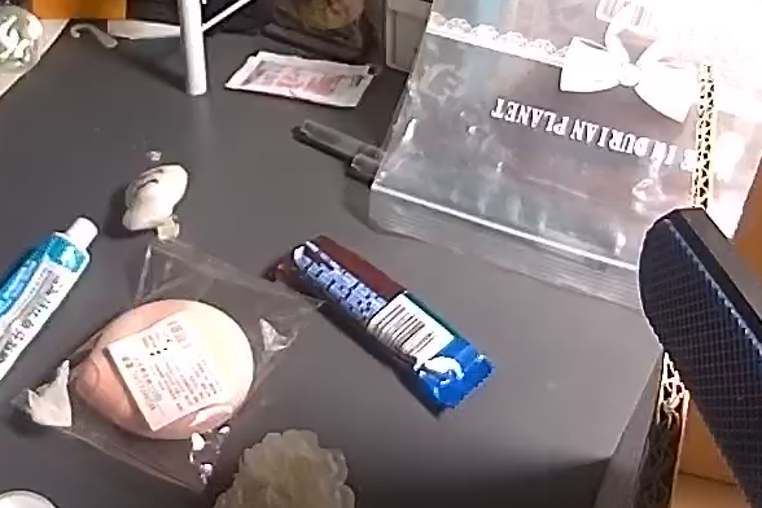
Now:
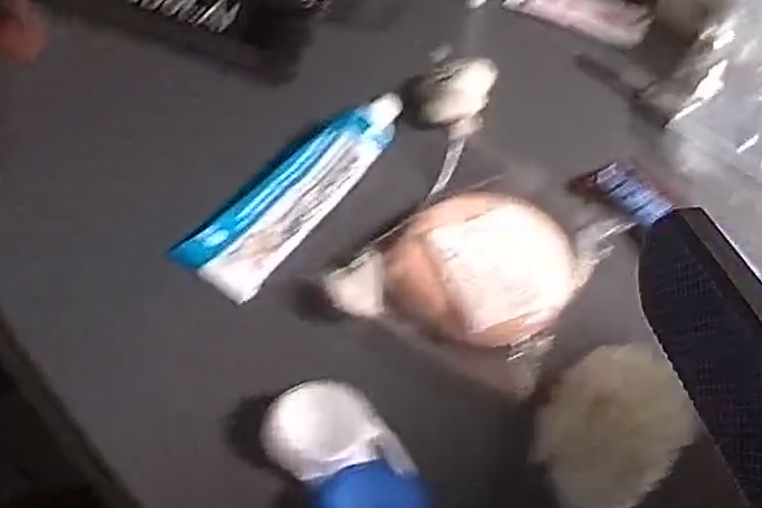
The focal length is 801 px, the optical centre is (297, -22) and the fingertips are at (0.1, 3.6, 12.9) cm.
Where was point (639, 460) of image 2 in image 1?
out of view
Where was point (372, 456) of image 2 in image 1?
out of view
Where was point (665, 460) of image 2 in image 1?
out of view
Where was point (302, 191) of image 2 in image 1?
[11, 318]
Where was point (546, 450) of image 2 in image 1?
out of view
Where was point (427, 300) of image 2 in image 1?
[114, 406]
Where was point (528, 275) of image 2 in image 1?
[202, 372]
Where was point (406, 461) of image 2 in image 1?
out of view
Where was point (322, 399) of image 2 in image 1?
[19, 505]
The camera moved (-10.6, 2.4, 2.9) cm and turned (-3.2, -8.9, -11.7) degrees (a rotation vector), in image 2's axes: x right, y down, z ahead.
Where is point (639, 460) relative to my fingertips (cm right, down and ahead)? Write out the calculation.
Match in image 1: out of view, so can't triangulate
Depth by eye ≈ 19.4 cm
Right of the camera ≈ 10.3 cm
Down from the camera ≈ 14.6 cm
Offset = (right, down, depth) − fingertips = (10.3, 14.6, 19.4) − (0.1, 3.6, 12.9) = (10.2, 11.0, 6.5) cm
Would closing now pinch that exact spot? no
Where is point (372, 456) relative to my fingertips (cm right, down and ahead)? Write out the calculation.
Match in image 1: out of view, so can't triangulate
Depth by eye ≈ 21.2 cm
Right of the camera ≈ 2.3 cm
Down from the camera ≈ 14.6 cm
Offset = (right, down, depth) − fingertips = (2.3, 14.6, 21.2) − (0.1, 3.6, 12.9) = (2.2, 11.0, 8.3) cm
Would closing now pinch that exact spot? no
